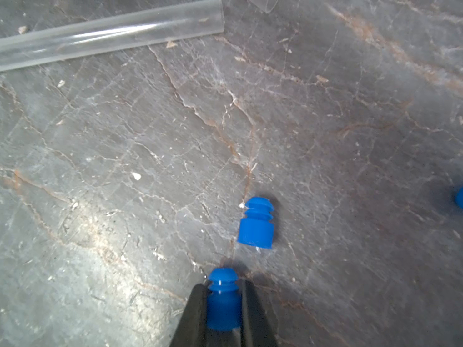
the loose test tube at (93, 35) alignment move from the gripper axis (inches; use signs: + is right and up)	[-3.1, 4.1]
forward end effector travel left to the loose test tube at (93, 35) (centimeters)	8.8
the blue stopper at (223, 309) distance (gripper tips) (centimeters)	0.9
